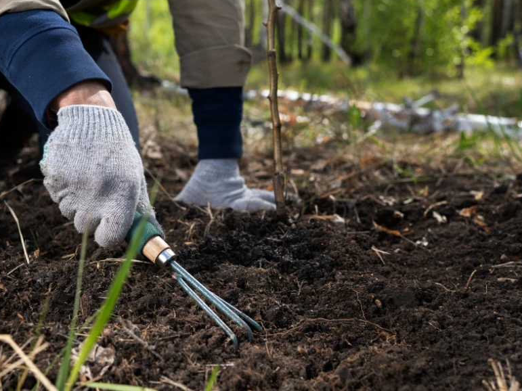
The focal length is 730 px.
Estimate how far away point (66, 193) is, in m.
0.75
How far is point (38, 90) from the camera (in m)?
0.78
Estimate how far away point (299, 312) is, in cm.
76.1
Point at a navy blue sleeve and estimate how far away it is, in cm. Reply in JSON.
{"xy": [39, 55], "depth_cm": 79.0}
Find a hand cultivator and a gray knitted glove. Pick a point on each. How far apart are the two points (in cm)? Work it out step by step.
Hand cultivator: pixel (187, 279), depth ≈ 72.6 cm
Gray knitted glove: pixel (95, 172), depth ≈ 73.4 cm
Difference in the image plane ≈ 14.2 cm
Depth difference = 73.4 - 72.6 = 0.8 cm
Straight-line distance = √(difference in the image plane² + depth difference²) = √(14.2² + 0.8²) = 14.2 cm
